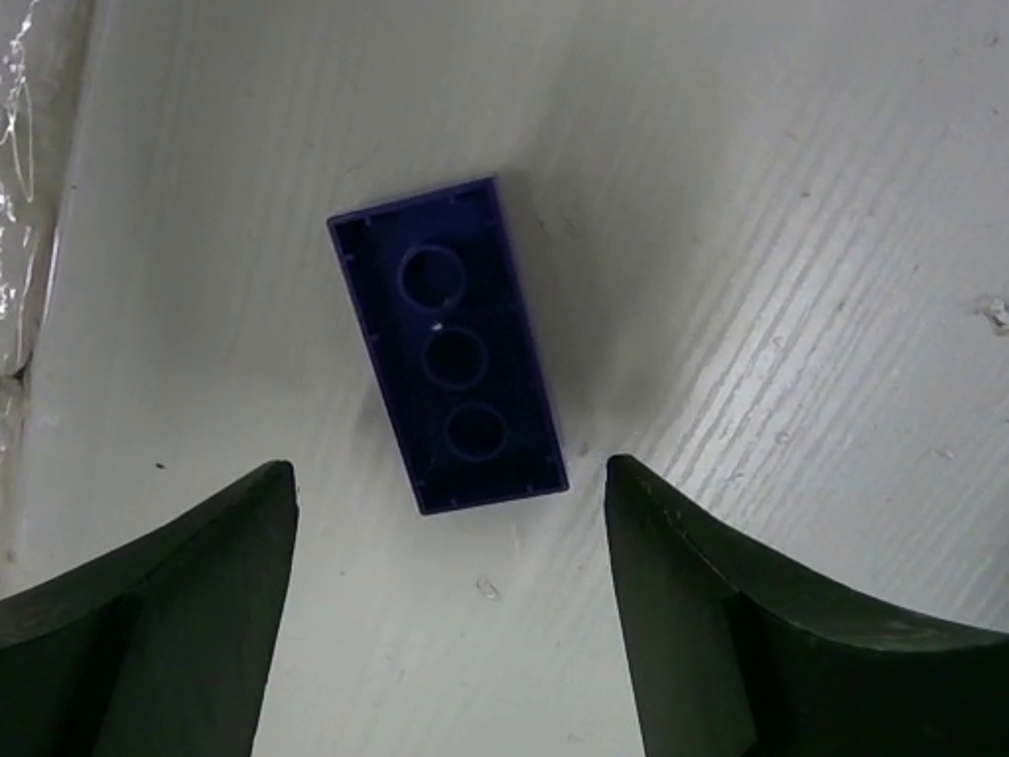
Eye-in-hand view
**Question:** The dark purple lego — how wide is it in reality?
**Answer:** approximately 3.1 cm

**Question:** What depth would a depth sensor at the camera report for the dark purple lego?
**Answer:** approximately 14.6 cm

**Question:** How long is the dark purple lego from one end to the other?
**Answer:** approximately 6.4 cm

